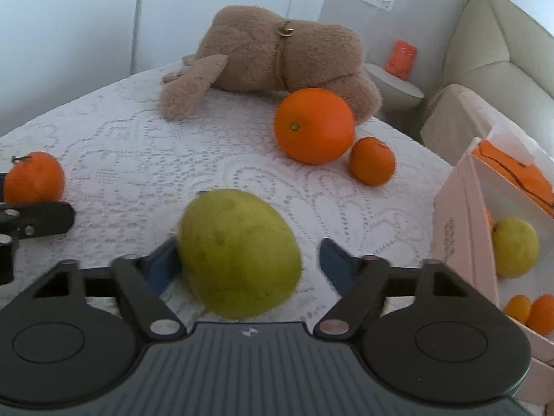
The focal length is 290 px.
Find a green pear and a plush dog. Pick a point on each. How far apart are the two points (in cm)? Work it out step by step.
Green pear: at (241, 258), depth ≈ 9.9 cm
Plush dog: at (249, 50), depth ≈ 27.5 cm
Difference across the image ≈ 15.6 cm
Depth difference = 27.5 - 9.9 = 17.6 cm
Total distance = √(difference across the image² + depth difference²) = √(15.6² + 17.6²) = 23.5 cm
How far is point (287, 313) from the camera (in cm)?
14.6
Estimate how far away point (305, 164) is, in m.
0.256
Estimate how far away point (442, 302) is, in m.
0.058
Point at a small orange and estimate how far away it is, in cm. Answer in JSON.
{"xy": [371, 159], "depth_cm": 24.0}
